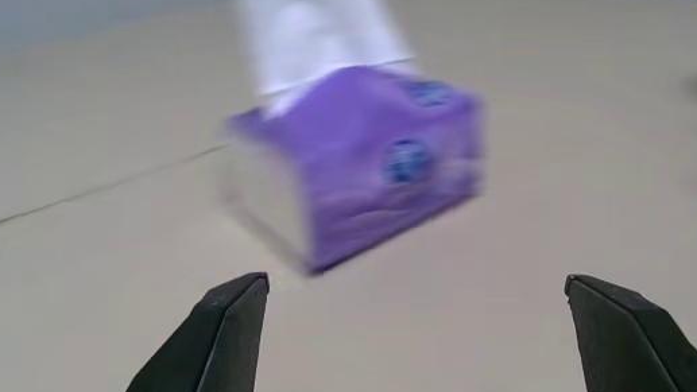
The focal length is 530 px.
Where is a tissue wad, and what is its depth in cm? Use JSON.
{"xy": [374, 152], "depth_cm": 25.3}
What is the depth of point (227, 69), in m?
0.579
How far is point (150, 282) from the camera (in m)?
0.271
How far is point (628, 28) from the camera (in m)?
0.589
